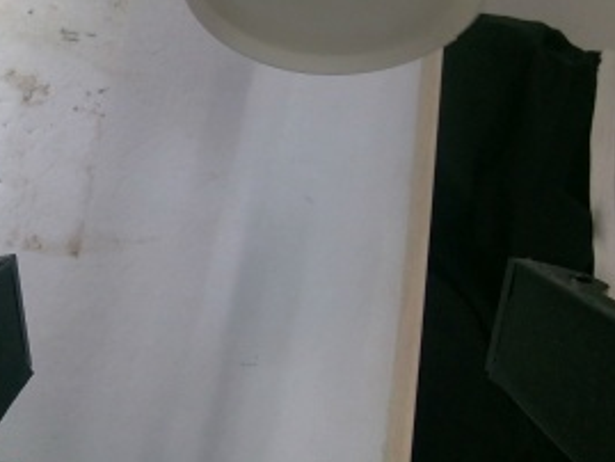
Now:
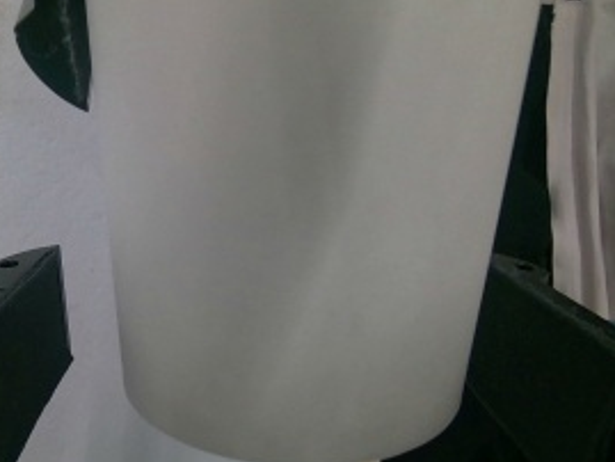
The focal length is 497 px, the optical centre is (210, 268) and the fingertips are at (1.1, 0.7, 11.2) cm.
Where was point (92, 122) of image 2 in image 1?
[185, 94]
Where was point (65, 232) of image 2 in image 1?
[154, 177]
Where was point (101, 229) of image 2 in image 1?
[184, 178]
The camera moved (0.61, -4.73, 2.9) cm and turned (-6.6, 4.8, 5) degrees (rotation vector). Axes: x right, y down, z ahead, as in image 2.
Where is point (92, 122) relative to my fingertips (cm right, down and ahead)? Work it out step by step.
In image 1: (185, 94)
Lens distortion: small
Without the rotation = (185, 94) rotated by (6.6, -4.8, -5) degrees = (122, 30)
Disparity in y = 30 - 122 = -92 px
Pixels from centre = 30 - 268 = -238 px
Depth = (focal length × move down - pixels from centre × move ahead) / disparity = (497 × (-4.73) - (-238) × 2.9) / (-92) = (-2350.81 - (-690.2)) / (-92) = -1660.61 / (-92) = 18.1 cm
Right of the camera = (x - centre x) × depth / focal length = (92 - 210) × 18.1 / 497 = -4.3 cm
Down from the camera = (y - centre y) × depth / focal length = (122 - 268) × 18.1 / 497 = -5.3 cm
From the fingertips = (right, down, depth) - fingertips = (-4.3, -5.3, 18.1) - (1.1, 0.7, 11.2) = (-5.4, -6.0, 6.9) cm
Between the fingers? no
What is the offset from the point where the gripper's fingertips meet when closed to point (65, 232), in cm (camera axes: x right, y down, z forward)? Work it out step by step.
In image 1: (154, 177)
Lens distortion: small
Without the rotation = (154, 177) rotated by (6.6, -4.8, -5) degrees = (98, 122)
Disparity in y = 122 - 232 = -110 px
Pixels from centre = 122 - 268 = -146 px
Depth = (focal length × move down - pixels from centre × move ahead) / disparity = (497 × (-4.73) - (-146) × 2.9) / (-110) = (-2350.81 - (-423.4)) / (-110) = -1927.41 / (-110) = 17.5 cm
Right of the camera = (x - centre x) × depth / focal length = (65 - 210) × 17.5 / 497 = -5.1 cm
Down from the camera = (y - centre y) × depth / focal length = (232 - 268) × 17.5 / 497 = -1.3 cm
From the fingertips = (right, down, depth) - fingertips = (-5.1, -1.3, 17.5) - (1.1, 0.7, 11.2) = (-6.2, -2.0, 6.3) cm
Between the fingers? no
